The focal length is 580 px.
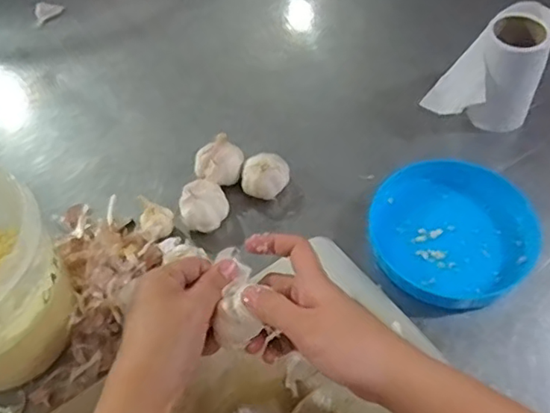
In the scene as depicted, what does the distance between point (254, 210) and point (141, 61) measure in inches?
10.43

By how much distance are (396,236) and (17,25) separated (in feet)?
1.759

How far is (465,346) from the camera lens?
46.6 cm

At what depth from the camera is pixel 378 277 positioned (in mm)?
492

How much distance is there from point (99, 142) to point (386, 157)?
1.004 feet

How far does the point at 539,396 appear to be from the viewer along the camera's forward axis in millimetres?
446

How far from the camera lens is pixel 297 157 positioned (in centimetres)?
59.9

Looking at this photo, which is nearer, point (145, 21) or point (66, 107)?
point (66, 107)

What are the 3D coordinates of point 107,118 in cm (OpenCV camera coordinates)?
(-18.8, -9.8, 65.0)

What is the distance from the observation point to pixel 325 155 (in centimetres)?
59.8

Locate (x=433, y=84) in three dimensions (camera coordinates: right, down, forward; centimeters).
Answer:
(17.4, -13.3, 64.4)

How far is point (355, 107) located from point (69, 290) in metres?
0.348

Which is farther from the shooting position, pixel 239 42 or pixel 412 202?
pixel 239 42

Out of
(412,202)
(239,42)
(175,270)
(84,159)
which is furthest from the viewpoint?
(239,42)

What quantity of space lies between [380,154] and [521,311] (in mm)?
198

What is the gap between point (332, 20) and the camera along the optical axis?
2.272ft

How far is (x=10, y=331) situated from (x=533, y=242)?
430mm

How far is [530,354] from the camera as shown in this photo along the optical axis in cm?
46.3

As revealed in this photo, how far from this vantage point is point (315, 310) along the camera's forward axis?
14.18 inches

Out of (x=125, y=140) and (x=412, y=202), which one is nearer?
(x=412, y=202)

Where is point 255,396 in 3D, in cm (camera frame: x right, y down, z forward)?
(-1.5, 14.3, 43.6)

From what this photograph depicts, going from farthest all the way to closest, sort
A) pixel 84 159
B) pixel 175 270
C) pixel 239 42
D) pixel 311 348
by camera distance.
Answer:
pixel 239 42
pixel 84 159
pixel 175 270
pixel 311 348

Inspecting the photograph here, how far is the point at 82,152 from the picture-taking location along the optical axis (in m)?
0.620
